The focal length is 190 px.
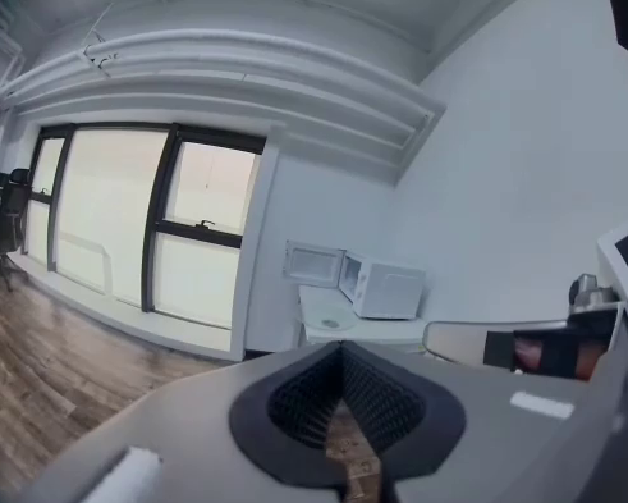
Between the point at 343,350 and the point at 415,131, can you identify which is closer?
the point at 343,350

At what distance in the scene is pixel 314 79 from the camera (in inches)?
38.44

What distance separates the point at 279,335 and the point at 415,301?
1.04 m

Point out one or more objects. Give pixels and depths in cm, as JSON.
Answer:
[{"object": "plate", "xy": [331, 323], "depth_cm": 70.4}, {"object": "microwave", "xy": [386, 291], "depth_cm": 76.5}]

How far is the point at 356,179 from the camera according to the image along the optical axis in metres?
1.38

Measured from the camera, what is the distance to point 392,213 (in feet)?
4.57

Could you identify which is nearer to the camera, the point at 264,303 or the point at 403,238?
the point at 403,238

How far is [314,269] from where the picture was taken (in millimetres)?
1156

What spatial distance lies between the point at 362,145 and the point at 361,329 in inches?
52.27

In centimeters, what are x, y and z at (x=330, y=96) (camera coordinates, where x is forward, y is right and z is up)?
(111.4, 8.2, 106.1)

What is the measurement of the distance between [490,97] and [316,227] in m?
1.29

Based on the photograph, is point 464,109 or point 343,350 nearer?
point 343,350

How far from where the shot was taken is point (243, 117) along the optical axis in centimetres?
121.1

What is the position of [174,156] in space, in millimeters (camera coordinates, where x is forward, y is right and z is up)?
(1433, -1229, 803)

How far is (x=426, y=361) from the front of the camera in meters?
0.07

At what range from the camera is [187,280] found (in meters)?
1.58

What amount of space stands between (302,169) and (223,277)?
1.09m

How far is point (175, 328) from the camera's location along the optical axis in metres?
1.46
